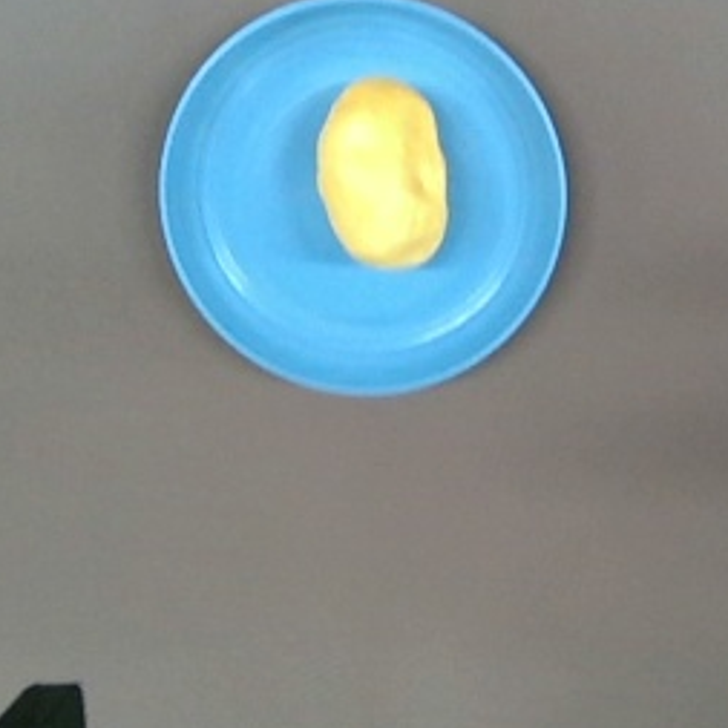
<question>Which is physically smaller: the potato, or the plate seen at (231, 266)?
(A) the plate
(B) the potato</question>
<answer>B</answer>
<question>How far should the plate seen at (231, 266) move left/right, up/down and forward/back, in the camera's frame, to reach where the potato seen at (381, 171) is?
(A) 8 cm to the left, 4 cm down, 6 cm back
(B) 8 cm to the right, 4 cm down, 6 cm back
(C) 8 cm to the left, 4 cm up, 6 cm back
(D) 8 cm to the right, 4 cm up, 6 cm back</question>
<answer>D</answer>
